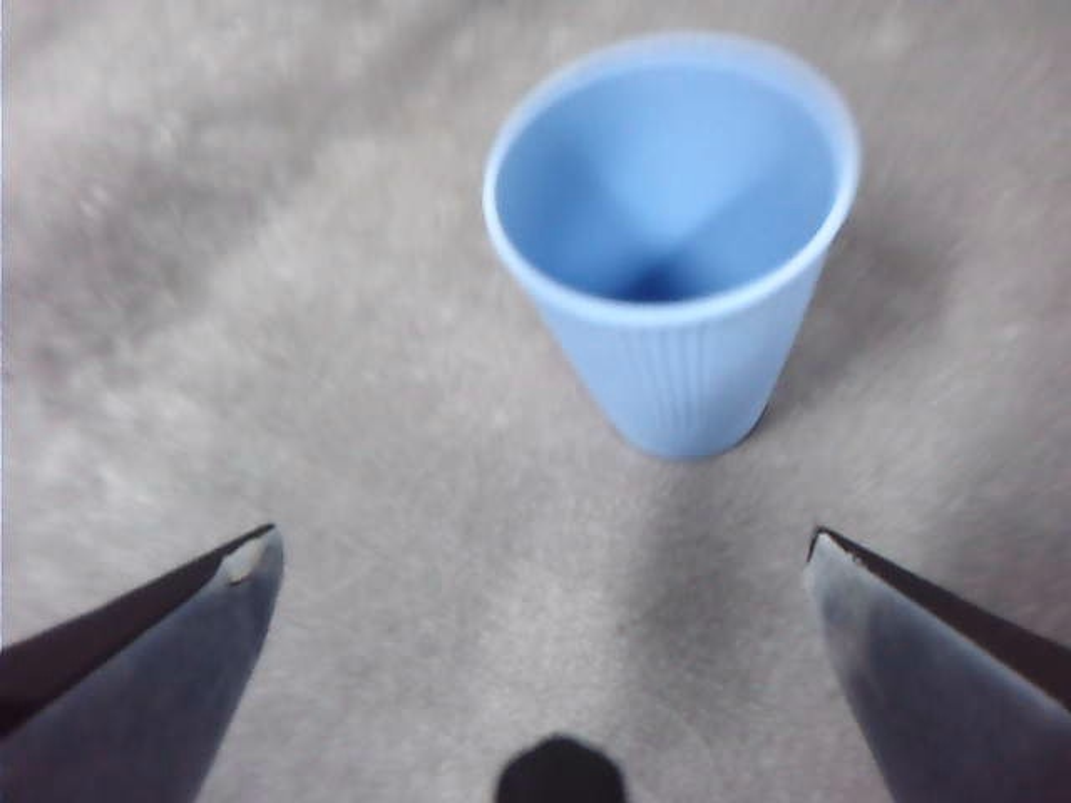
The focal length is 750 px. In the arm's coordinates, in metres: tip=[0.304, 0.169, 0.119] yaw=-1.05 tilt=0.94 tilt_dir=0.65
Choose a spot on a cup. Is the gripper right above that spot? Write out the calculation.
Cup: pixel (671, 235)
Spot straight below the gripper: (607, 674)
Error right in the picture ≈ 0.030 m
Error up in the picture ≈ 0.112 m
Picture right, in the arm's axes = (cos(yaw), sin(yaw)) = (cos(-1.05), sin(-1.05)) = (0.498, -0.867)
Picture up, in the arm's axes = (-sin(yaw), cos(yaw)) = (0.867, 0.498)
Move = error right × picture right + error up × picture up = 0.030 × (0.498, -0.867) + 0.112 × (0.867, 0.498) = (0.112, 0.030) m
New position = tip + move = (0.304, 0.169) + (0.112, 0.030) = (0.416, 0.199) m
Length of the move = √(0.112² + 0.030²) = 0.116 m
Lined up (within 0.02 m)? 0.116 ≥ 0.02, so no
